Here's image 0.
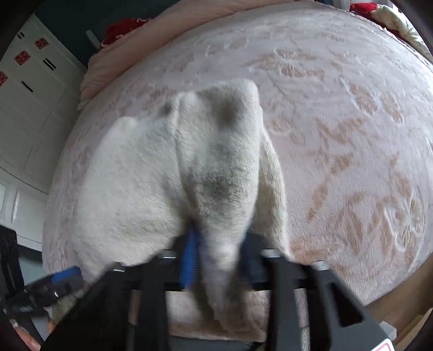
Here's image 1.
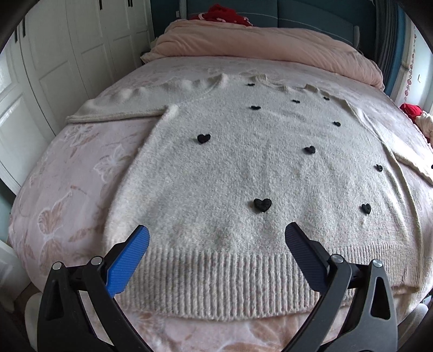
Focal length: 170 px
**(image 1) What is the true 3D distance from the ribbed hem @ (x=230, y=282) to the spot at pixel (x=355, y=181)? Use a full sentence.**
The segment joining the ribbed hem @ (x=230, y=282) and the spot at pixel (x=355, y=181) has a length of 0.201 metres.

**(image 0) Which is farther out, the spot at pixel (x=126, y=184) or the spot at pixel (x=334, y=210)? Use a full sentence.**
Looking at the spot at pixel (x=126, y=184) and the spot at pixel (x=334, y=210), the one further back is the spot at pixel (x=126, y=184).

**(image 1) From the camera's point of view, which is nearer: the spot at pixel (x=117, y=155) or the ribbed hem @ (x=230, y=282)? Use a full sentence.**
Between the ribbed hem @ (x=230, y=282) and the spot at pixel (x=117, y=155), the nearer to the camera turns out to be the ribbed hem @ (x=230, y=282).

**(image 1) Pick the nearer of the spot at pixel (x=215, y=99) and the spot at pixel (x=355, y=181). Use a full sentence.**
From the camera's viewpoint, the closer of the spot at pixel (x=215, y=99) and the spot at pixel (x=355, y=181) is the spot at pixel (x=355, y=181).

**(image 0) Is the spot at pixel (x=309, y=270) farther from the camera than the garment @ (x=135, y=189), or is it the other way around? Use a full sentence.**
Ranking the spot at pixel (x=309, y=270) and the garment @ (x=135, y=189) by depth, the farther comes out as the garment @ (x=135, y=189).

